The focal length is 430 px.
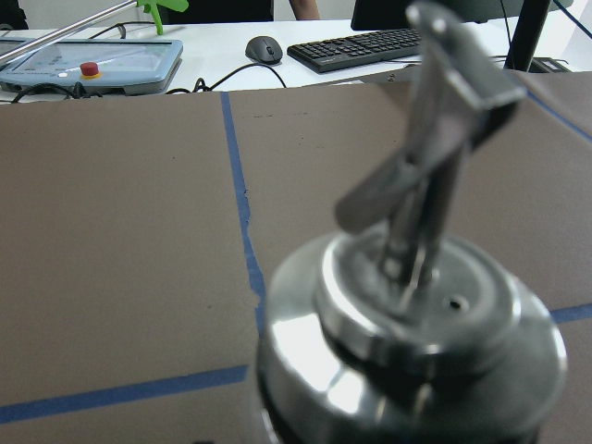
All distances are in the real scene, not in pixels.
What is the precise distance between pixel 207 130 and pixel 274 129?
0.241 ft

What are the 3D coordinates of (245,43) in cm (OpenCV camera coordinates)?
(-12.2, -41.9, 101.5)

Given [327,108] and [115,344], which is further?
[327,108]

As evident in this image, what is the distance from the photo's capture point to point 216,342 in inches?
10.38

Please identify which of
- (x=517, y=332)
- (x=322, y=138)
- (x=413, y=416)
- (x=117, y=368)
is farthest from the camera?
(x=322, y=138)

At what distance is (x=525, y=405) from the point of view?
0.480 ft

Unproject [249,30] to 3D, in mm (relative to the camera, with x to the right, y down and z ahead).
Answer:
(-123, -489, 1098)

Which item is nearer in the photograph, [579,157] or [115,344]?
[115,344]

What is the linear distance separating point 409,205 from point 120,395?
0.190 m

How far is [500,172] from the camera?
0.426 metres

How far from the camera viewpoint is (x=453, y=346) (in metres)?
0.146

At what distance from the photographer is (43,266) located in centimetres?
30.7

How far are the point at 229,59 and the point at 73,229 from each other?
27.16 inches

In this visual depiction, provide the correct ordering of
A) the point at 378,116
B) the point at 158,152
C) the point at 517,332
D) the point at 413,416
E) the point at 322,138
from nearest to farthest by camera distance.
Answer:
the point at 413,416
the point at 517,332
the point at 158,152
the point at 322,138
the point at 378,116

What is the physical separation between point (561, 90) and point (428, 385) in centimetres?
60.0

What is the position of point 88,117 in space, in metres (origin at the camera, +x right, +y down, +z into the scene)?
(-0.237, -0.118, 0.486)

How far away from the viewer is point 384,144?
46.1cm

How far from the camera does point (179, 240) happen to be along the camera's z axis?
1.091 ft

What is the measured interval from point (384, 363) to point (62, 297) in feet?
0.761

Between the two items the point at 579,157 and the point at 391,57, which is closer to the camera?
the point at 579,157

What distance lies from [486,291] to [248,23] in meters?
1.141

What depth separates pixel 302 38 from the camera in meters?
1.057

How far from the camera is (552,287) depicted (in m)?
0.309
